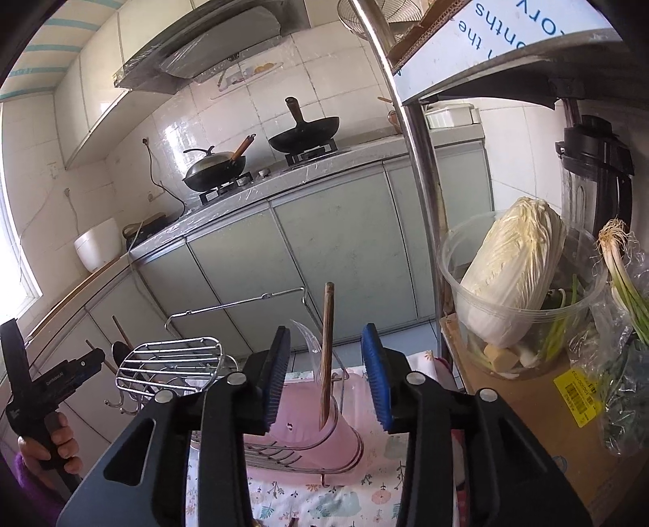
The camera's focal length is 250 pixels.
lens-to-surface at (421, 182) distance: 12.4 in
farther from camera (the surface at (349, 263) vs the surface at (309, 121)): The surface at (309, 121)
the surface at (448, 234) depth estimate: 12.5 in
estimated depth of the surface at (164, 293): 39.8 in
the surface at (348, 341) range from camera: 42.9 in
